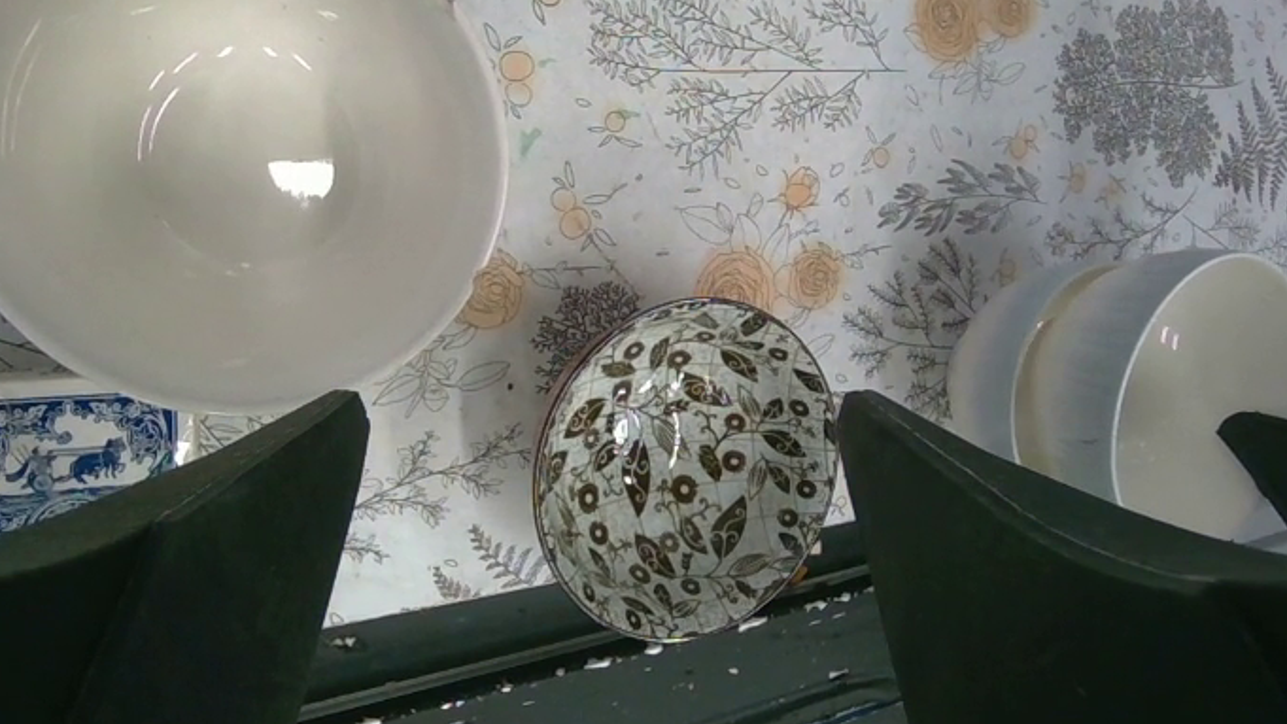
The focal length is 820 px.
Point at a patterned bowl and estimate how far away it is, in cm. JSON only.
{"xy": [688, 439], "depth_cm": 32.4}
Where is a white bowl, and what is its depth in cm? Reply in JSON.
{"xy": [216, 146], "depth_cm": 22.3}
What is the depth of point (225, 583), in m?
0.09
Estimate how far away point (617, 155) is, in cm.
31.2
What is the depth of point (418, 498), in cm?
29.1
